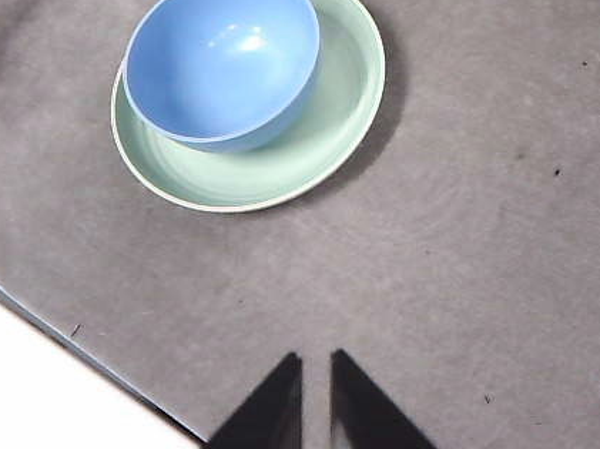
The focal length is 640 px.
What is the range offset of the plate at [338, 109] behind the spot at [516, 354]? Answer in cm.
7.9 centimeters
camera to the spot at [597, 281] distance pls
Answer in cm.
37.2 centimeters
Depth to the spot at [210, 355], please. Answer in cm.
40.7 centimeters
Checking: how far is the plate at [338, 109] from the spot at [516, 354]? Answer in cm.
19.9 centimeters
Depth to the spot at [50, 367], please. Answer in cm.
42.9 centimeters
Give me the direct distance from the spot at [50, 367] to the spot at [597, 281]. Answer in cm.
34.7 centimeters
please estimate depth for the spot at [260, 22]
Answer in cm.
46.2 centimeters
